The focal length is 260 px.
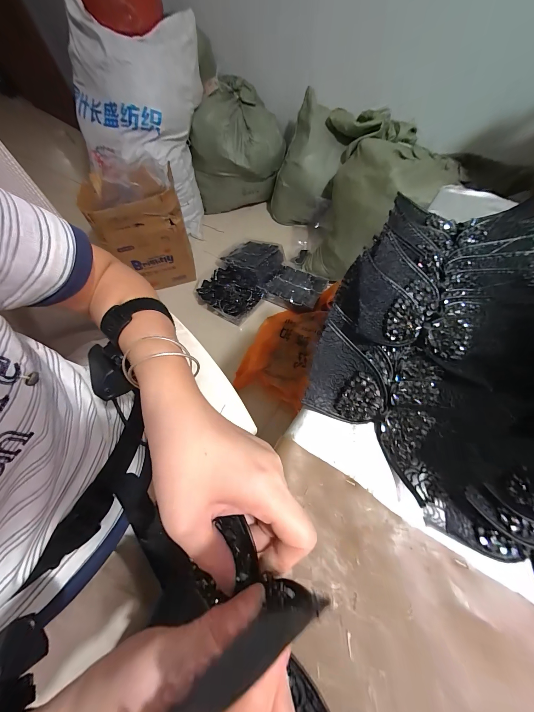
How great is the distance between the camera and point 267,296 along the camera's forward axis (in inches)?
46.21

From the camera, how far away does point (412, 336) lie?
1.034 feet

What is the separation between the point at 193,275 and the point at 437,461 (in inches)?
48.83

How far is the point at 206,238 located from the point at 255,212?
1.059ft

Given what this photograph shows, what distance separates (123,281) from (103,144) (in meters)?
1.30

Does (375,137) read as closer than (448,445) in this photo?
No

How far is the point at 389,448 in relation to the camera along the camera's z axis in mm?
292

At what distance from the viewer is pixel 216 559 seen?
16.7 centimetres

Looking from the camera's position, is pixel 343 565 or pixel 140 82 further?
pixel 140 82

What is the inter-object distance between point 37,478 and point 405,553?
34.1cm

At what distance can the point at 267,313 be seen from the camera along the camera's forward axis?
1.22 meters

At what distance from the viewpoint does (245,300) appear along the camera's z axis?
44.13 inches

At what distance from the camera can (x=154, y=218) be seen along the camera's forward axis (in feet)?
3.15

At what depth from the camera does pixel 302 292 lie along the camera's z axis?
1.18 meters

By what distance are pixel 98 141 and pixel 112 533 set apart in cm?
150.2

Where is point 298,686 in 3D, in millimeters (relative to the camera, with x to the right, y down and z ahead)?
(24, 260, 225)

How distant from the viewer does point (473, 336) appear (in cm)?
30.4

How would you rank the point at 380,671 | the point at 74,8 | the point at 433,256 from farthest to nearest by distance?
the point at 74,8 → the point at 433,256 → the point at 380,671

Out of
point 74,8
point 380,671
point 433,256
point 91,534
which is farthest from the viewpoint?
point 74,8

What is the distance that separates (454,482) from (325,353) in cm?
16.7

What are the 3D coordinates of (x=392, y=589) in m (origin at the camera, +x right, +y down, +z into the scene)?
(0.111, 0.206, 0.252)

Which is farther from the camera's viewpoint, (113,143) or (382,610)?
(113,143)

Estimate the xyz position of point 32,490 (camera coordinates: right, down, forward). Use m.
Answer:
(-0.210, 0.118, 0.232)
